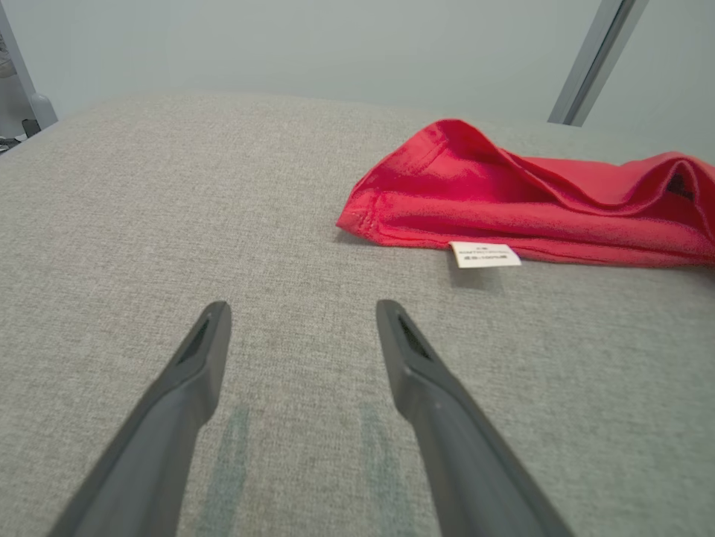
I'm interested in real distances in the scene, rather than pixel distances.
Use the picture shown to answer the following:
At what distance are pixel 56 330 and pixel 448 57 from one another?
663 mm

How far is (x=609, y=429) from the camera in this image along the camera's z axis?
0.143 m

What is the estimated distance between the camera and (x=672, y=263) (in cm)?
20.8

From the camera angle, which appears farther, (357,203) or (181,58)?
(181,58)

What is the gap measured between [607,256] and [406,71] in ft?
1.776

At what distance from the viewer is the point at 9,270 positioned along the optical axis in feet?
0.530

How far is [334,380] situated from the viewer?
142 mm

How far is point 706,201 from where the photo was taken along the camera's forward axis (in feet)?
0.649

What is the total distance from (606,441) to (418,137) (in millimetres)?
161

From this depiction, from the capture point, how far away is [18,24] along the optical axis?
0.580 meters

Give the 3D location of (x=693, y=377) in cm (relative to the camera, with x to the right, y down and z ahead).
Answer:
(14.2, 4.6, 16.3)

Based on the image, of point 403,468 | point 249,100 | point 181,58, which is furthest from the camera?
point 181,58

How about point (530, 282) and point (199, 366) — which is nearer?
point (199, 366)

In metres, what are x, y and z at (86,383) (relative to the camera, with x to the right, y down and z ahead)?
(-0.106, 0.045, 0.128)

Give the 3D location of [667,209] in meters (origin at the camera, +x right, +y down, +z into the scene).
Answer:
(0.162, -0.031, 0.205)

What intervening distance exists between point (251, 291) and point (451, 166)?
0.128 m

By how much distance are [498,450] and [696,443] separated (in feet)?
0.450

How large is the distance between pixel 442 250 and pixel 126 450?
171mm

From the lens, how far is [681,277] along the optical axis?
0.674 feet

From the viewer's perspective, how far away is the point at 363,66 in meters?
0.628

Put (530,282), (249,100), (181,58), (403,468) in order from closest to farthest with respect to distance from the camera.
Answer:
(403,468) → (530,282) → (249,100) → (181,58)

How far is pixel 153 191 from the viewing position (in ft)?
0.716

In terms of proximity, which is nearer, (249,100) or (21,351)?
(21,351)
